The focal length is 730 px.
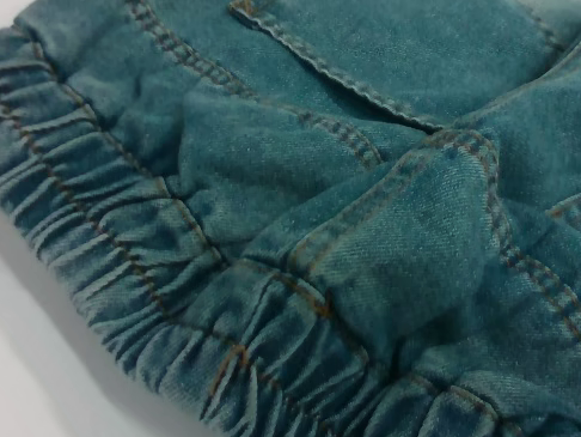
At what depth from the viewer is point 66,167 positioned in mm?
233

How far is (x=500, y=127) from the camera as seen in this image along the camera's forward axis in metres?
0.266

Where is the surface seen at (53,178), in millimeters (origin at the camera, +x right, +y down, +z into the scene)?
(-74, -12, 230)

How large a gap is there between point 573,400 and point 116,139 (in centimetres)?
16.6

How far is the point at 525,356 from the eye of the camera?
0.742 feet

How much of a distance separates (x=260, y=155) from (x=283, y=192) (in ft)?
0.053

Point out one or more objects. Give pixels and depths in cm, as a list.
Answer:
- waist (208,325): 20.8 cm

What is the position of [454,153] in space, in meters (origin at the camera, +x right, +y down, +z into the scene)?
(0.055, -0.021, 0.242)

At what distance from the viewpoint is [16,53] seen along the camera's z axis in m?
0.241

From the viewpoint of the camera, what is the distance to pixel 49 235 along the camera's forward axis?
221mm

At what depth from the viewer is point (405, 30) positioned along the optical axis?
0.313 meters

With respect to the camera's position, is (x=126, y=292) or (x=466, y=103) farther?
(x=466, y=103)

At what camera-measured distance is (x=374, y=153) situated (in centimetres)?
26.1

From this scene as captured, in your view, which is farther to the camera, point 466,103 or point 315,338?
point 466,103

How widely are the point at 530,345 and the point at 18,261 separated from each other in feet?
0.532

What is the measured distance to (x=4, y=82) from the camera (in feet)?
0.771

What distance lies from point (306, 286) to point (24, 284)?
88 millimetres

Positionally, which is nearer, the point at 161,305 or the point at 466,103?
the point at 161,305
